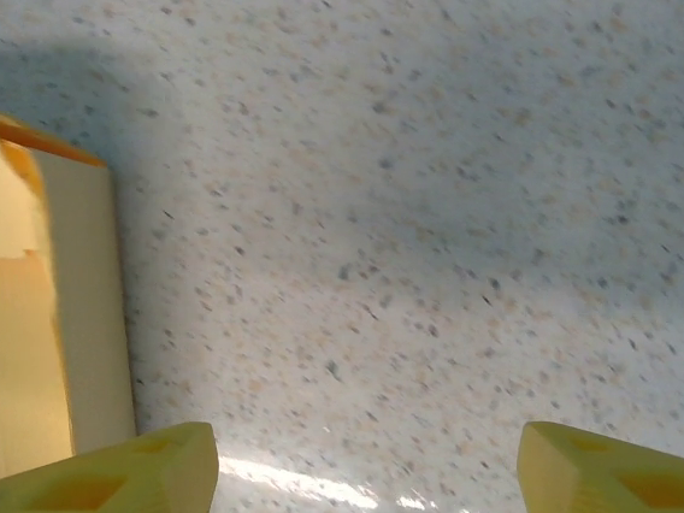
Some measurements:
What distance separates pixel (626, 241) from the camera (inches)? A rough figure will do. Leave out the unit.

6

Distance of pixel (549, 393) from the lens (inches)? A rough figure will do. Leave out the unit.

6

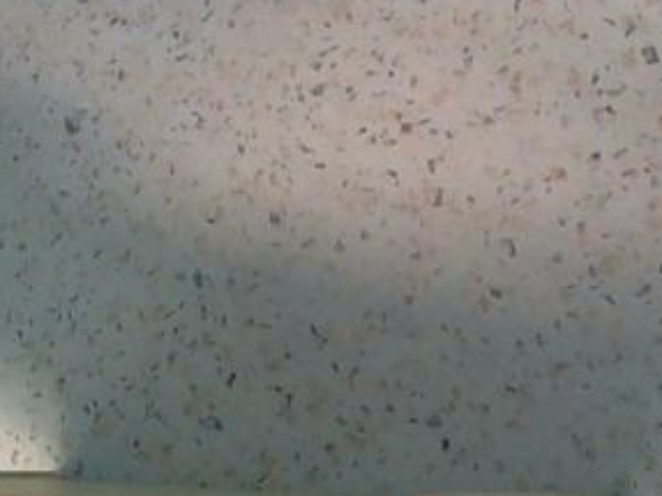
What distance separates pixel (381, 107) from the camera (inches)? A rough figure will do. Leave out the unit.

9

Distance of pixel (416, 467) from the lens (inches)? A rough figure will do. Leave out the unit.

8

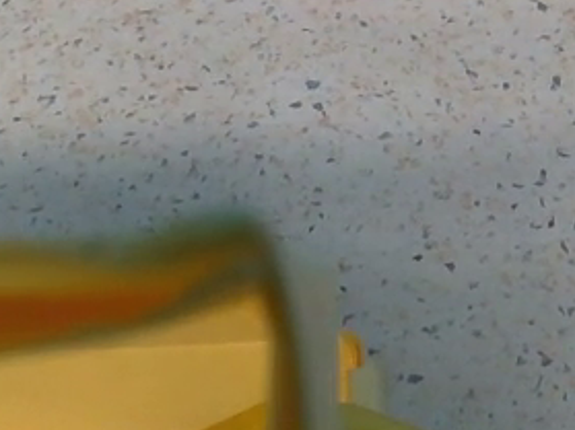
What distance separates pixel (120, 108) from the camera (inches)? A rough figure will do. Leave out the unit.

10

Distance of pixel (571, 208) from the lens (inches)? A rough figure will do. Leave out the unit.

8

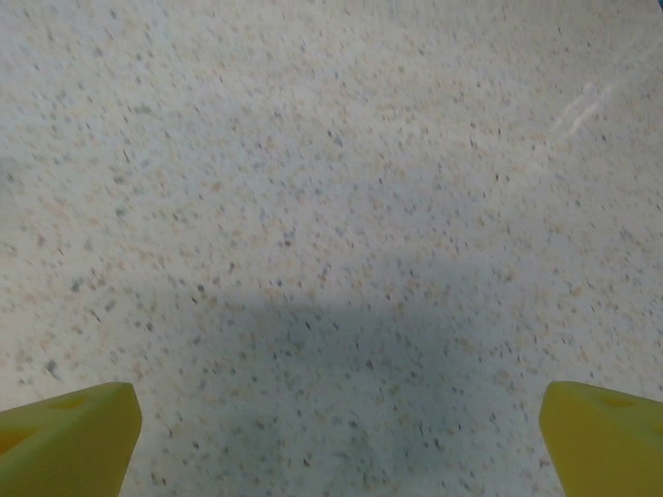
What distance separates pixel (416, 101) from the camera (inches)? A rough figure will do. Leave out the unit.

10

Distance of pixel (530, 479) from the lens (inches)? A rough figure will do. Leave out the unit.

6

